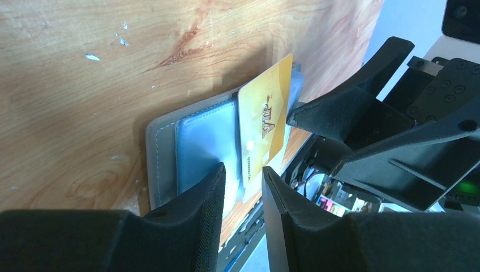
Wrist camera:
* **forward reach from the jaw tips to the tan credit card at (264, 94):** 0.033 meters.
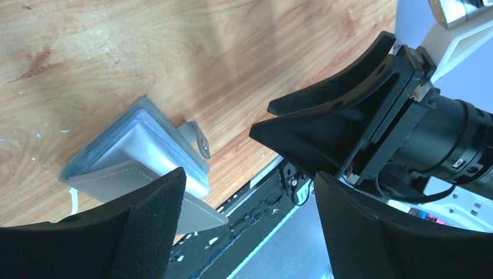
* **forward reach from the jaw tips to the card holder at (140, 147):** 0.034 meters.
